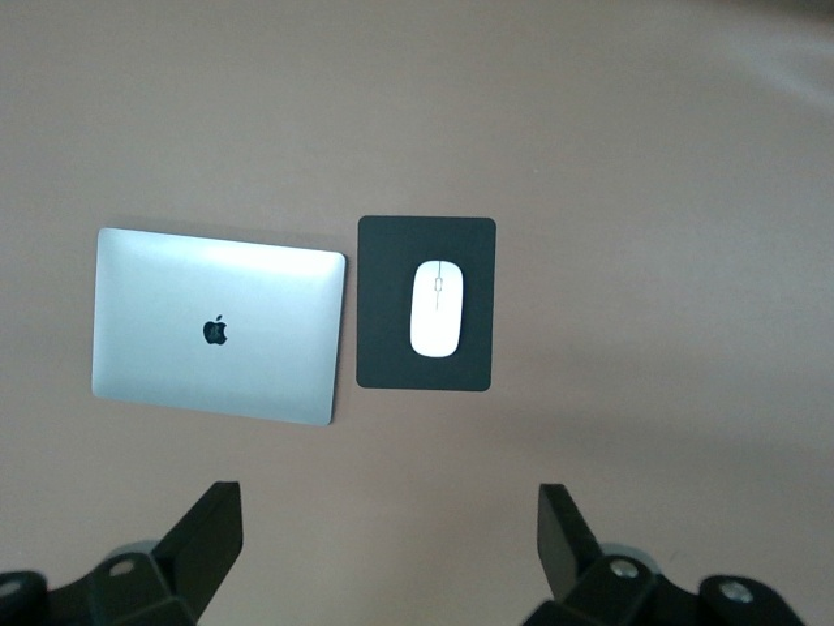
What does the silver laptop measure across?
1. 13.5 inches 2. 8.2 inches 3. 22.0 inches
2. 8.2 inches
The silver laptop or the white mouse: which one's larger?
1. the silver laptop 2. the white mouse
1. the silver laptop
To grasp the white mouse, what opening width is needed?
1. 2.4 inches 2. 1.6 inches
1. 2.4 inches
